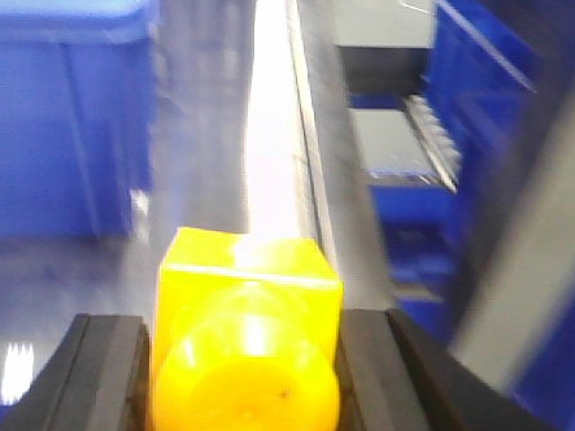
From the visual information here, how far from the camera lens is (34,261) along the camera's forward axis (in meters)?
0.375

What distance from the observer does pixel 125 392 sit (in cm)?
9.4

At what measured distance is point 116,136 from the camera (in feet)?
1.090

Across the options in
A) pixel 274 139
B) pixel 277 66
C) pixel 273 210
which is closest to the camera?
pixel 273 210

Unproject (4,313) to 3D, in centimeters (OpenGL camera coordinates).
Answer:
(-15.6, -5.4, -35.0)

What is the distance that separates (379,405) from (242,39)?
0.503m

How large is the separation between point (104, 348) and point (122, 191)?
266 mm

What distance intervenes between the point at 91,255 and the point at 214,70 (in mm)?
214

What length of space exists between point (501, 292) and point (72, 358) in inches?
9.89

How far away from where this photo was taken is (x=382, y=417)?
0.095m

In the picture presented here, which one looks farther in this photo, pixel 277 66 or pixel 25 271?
pixel 277 66

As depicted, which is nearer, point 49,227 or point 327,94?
point 49,227

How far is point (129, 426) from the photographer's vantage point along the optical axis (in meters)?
0.090

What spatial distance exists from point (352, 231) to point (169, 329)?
291 millimetres

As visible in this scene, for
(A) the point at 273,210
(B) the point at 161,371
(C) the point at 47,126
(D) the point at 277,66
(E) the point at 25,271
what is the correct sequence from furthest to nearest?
1. (D) the point at 277,66
2. (A) the point at 273,210
3. (E) the point at 25,271
4. (C) the point at 47,126
5. (B) the point at 161,371

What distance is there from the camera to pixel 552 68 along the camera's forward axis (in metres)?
0.251

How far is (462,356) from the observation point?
350 millimetres

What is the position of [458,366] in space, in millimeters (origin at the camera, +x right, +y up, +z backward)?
(25, -22, -99)

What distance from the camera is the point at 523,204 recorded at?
27.9 centimetres

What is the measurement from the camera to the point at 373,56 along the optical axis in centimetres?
108.1

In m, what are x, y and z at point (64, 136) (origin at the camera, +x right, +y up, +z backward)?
(-0.116, 0.041, -0.329)

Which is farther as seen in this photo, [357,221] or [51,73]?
[357,221]

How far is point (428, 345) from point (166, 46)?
1.623 feet
